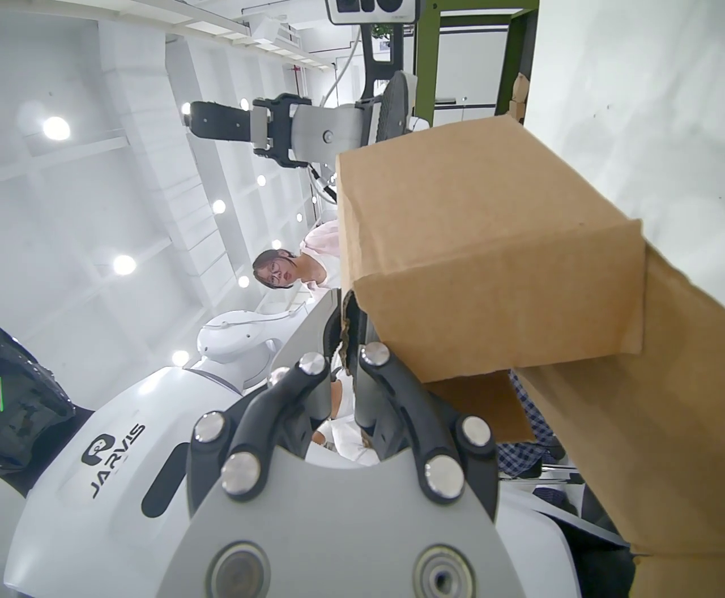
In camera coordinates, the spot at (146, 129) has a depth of 354.4 cm.
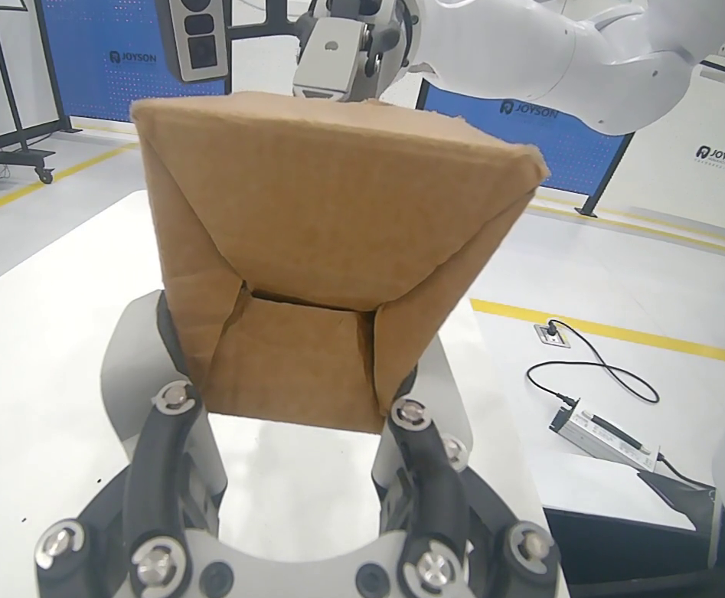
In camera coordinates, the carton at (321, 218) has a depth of 7.9 cm.
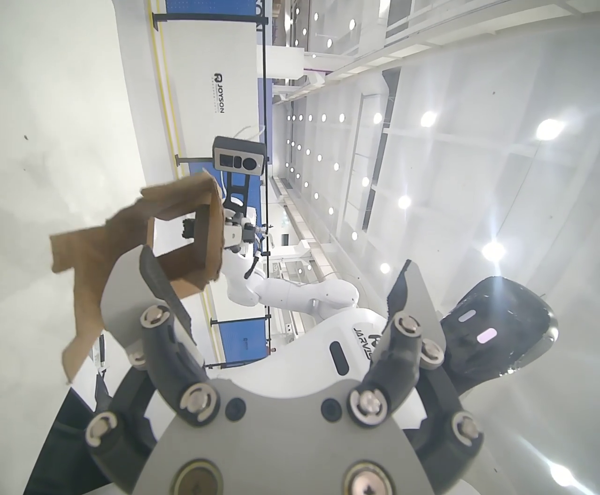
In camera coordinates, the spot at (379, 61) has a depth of 505.3 cm.
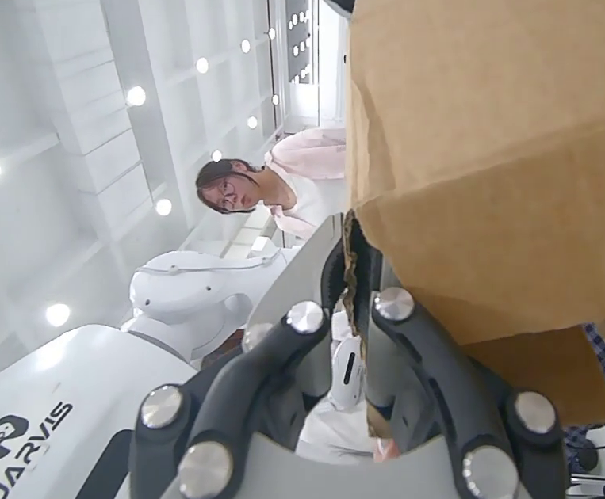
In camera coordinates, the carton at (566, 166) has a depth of 6.3 cm.
